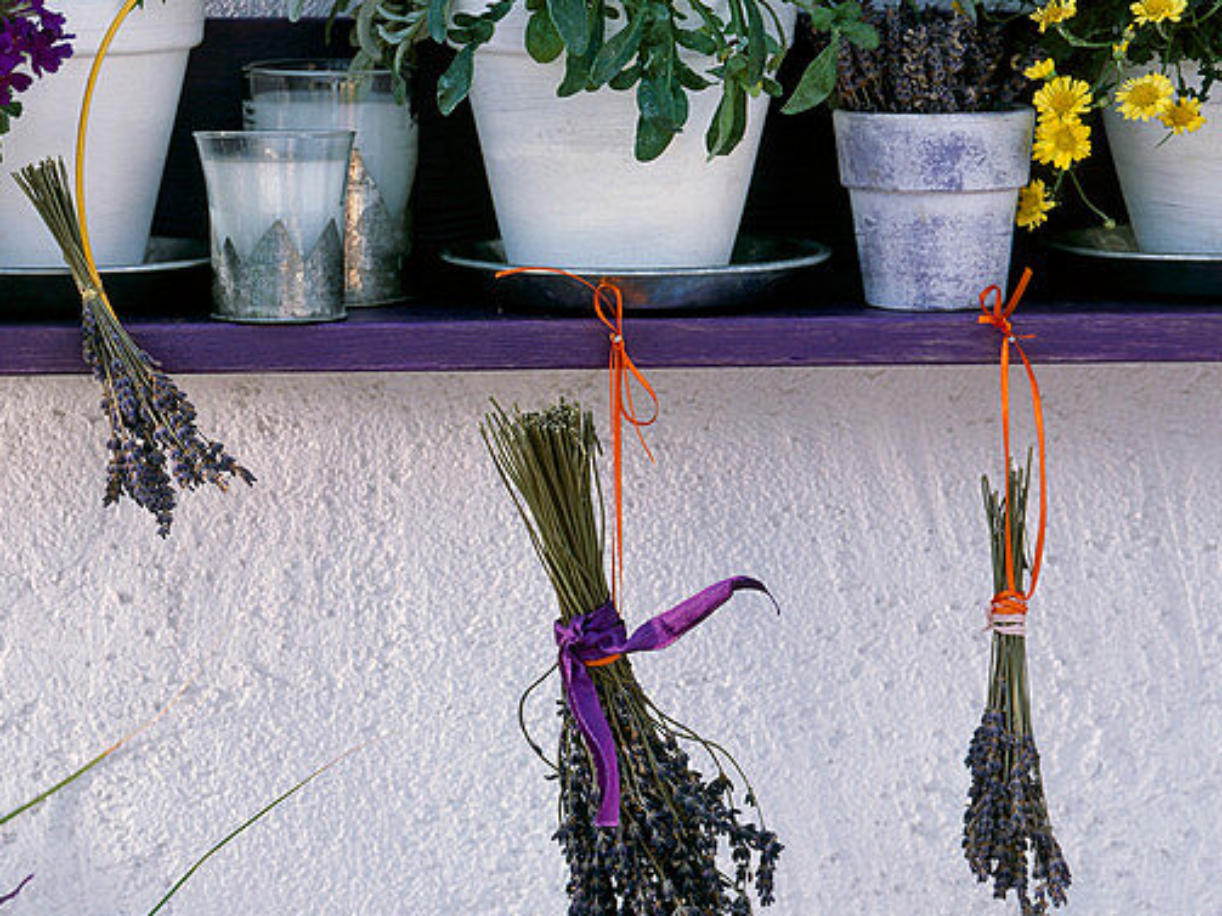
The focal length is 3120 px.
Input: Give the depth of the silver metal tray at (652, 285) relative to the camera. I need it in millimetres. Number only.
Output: 1263
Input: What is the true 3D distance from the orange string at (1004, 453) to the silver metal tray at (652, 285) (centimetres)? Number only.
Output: 18.7
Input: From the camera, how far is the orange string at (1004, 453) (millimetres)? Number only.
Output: 1333
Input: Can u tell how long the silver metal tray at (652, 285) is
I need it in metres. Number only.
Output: 0.157
